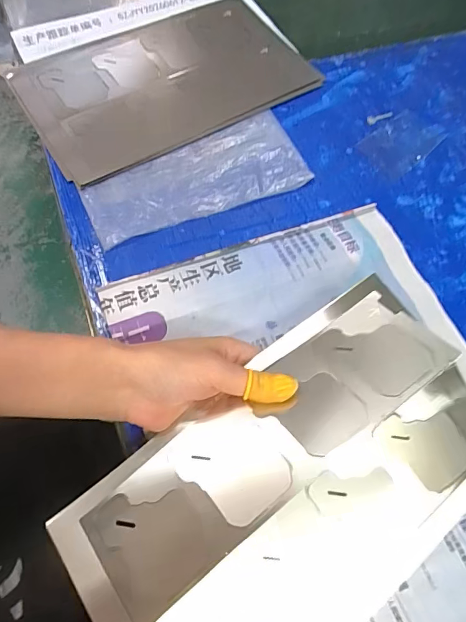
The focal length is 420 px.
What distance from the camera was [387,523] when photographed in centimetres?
30.5

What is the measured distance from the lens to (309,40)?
1.655 ft

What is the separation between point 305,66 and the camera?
1.617 ft

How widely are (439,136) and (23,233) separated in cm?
113.2

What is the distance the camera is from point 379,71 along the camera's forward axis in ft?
1.65

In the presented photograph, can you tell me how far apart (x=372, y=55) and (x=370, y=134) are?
0.430 ft

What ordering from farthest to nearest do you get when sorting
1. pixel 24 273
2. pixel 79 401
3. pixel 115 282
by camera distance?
1. pixel 24 273
2. pixel 115 282
3. pixel 79 401

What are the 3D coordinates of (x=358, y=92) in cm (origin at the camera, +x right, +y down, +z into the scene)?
(14.1, -24.9, 48.5)

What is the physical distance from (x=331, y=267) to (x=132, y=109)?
29.3 centimetres

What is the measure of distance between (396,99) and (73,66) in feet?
1.19

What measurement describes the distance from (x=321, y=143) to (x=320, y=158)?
22 millimetres

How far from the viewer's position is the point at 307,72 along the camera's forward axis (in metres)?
0.49

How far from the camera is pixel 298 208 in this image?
0.41 meters

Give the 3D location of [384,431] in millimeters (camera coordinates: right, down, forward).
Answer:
(109, 86, 313)

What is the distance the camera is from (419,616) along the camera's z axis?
288 mm

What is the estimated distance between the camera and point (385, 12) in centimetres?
54.0

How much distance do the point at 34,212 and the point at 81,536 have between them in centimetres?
119.4

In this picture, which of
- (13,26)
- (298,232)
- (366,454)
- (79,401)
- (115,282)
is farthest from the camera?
(13,26)

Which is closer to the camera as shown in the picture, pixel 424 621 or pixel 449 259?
pixel 424 621

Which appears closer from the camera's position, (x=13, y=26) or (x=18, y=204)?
(x=13, y=26)

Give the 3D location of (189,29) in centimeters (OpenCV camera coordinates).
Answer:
(-5.4, -34.1, 50.1)

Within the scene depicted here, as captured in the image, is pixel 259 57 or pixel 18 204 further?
pixel 18 204

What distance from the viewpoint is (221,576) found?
296 mm
